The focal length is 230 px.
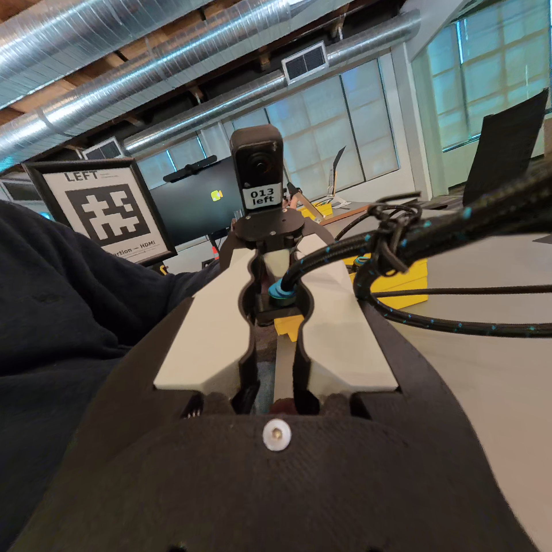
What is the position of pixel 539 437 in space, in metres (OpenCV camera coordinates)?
(0.221, 0.136, 0.195)

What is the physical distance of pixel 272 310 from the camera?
14.7 centimetres

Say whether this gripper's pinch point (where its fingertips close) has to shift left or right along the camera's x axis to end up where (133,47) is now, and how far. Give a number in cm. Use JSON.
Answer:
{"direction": "left", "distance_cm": 175.4}

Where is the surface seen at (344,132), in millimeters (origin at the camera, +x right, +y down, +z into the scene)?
(1397, -2920, 4718)

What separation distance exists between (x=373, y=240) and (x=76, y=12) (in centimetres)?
325.0

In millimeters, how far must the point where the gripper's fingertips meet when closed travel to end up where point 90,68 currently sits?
4385

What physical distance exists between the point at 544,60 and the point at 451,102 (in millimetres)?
1484

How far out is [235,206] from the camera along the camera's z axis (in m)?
3.695

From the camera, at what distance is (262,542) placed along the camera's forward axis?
1.46 inches

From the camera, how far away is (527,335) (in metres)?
0.106

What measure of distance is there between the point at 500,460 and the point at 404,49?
5.814 metres

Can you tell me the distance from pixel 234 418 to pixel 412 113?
576.1cm

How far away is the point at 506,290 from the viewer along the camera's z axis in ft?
1.109

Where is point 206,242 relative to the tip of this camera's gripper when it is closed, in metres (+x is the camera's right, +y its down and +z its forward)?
(-1.474, -0.690, 4.763)

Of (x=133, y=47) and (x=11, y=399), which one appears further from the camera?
(x=133, y=47)

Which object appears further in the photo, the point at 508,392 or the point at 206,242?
the point at 206,242

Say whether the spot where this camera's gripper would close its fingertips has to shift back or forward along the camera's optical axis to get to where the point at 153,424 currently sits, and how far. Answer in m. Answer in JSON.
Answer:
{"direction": "back", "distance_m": 0.098}

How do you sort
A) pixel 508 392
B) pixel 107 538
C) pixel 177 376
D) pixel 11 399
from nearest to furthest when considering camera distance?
1. pixel 107 538
2. pixel 177 376
3. pixel 11 399
4. pixel 508 392

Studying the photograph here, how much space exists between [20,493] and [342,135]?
5.693m

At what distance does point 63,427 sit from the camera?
200 mm

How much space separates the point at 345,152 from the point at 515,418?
5487 millimetres

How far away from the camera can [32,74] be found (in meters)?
2.203

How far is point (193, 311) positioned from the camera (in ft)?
0.288

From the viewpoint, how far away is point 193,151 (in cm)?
476.7

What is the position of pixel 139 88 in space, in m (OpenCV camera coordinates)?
(-1.602, -2.202, 2.719)

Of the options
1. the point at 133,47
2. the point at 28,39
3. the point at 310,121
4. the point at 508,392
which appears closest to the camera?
the point at 508,392
